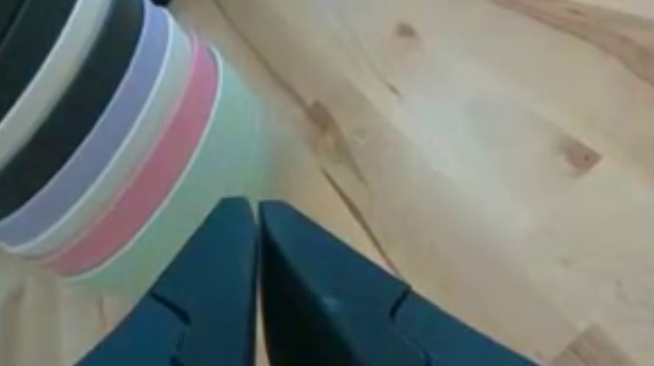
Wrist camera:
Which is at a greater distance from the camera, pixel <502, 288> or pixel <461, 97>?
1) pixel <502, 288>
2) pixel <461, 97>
2
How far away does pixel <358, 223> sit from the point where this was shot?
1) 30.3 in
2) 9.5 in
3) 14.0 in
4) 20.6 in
3
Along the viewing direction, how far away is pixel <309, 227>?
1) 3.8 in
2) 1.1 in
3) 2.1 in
1
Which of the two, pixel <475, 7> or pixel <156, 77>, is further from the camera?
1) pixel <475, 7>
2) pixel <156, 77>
1
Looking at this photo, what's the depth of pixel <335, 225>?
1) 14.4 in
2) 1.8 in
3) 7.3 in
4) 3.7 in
1
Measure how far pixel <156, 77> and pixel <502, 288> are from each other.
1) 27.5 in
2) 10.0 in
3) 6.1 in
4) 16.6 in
3
